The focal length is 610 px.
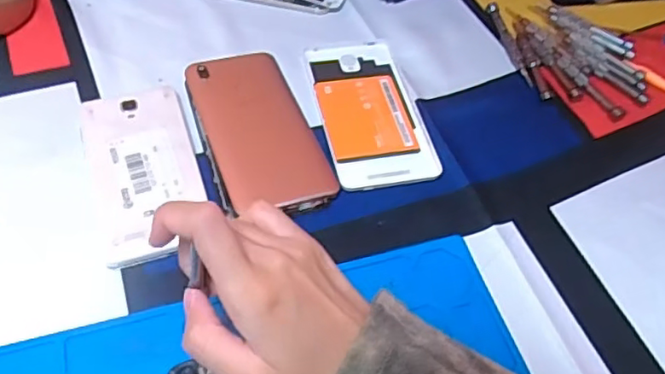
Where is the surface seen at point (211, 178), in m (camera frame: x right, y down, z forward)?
(-0.084, -0.006, 0.425)

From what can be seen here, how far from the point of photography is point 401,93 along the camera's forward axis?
0.490 m

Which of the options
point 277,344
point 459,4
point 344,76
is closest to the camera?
point 277,344

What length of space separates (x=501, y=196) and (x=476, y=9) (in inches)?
8.56

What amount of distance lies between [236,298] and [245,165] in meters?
0.182

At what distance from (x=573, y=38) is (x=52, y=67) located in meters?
0.442

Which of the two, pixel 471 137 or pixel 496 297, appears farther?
pixel 471 137

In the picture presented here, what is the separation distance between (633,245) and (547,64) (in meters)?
0.182

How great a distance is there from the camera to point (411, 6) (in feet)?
1.867

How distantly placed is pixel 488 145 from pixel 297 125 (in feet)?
0.479

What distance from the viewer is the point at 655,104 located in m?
0.503

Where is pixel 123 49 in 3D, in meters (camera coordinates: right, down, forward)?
(-0.171, -0.113, 0.502)

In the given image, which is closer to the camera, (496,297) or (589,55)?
(496,297)

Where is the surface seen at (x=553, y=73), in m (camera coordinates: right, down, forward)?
(0.186, -0.096, 0.512)

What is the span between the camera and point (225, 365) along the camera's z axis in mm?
271

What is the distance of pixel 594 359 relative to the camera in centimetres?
36.8

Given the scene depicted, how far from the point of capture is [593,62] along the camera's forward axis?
52.4 cm

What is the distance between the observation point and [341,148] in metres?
0.452

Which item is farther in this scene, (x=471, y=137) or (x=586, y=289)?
(x=471, y=137)

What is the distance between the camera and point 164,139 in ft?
1.427

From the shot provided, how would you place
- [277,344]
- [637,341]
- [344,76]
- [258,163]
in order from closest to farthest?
[277,344]
[637,341]
[258,163]
[344,76]

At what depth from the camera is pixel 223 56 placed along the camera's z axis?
495 millimetres
